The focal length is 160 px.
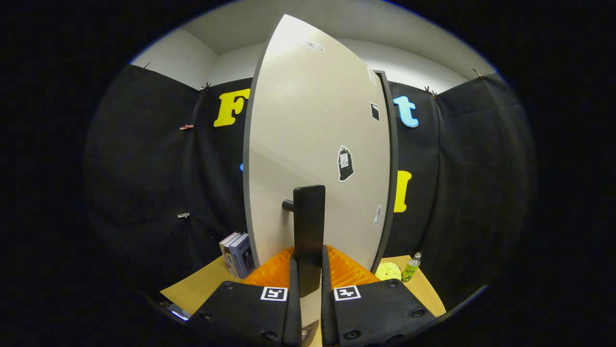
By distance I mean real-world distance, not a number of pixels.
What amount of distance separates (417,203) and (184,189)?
154.3 cm

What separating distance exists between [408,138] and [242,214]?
1.16 meters

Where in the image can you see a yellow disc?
(388, 272)

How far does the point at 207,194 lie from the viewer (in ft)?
2.79

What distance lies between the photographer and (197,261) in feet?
2.56

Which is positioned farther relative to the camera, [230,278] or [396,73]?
[396,73]

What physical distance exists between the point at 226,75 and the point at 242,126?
2.100ft

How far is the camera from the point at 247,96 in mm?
857

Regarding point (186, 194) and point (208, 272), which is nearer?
point (208, 272)

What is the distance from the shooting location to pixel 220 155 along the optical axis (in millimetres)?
873

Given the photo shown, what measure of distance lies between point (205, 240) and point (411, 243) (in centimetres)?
144.3

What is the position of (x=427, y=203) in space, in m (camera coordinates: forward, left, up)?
(0.829, -0.766, -0.176)

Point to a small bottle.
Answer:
(411, 270)

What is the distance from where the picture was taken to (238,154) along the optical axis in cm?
87.0

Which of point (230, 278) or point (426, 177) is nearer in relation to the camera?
point (230, 278)

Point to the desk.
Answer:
(202, 289)

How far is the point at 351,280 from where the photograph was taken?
0.262 ft

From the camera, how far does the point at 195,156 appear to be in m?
0.84

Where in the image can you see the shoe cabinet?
(312, 145)

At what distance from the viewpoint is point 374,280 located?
0.08 m

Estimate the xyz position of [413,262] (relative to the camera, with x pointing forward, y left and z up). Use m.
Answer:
(0.465, -0.421, -0.392)
